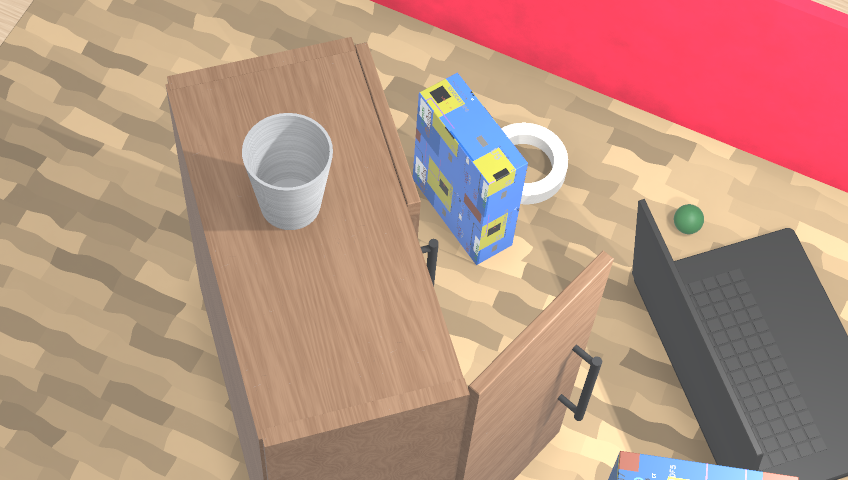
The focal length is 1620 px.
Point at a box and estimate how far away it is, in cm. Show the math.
Pixel: (468, 168)
Opposite edges: (418, 100), (514, 231)
Apparent size = √((514 - 418)² + (231 - 100)²) = 162 px
Physical size ≈ 21.5 cm
Depth = focal length × physical size / apparent size = 1620 × 21.5 / 162 = 215.0 cm
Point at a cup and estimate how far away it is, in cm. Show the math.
Pixel: (287, 164)
Opposite edges: (274, 115), (312, 221)
Apparent size = √((312 - 274)² + (221 - 115)²) = 113 px
Physical size ≈ 11.3 cm
Depth = focal length × physical size / apparent size = 1620 × 11.3 / 113 = 162.0 cm
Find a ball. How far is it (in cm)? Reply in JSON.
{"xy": [688, 219], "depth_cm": 212.1}
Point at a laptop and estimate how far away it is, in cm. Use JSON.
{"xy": [756, 347], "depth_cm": 206.3}
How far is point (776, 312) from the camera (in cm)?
208.9
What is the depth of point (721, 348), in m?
2.06
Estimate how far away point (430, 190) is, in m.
2.13
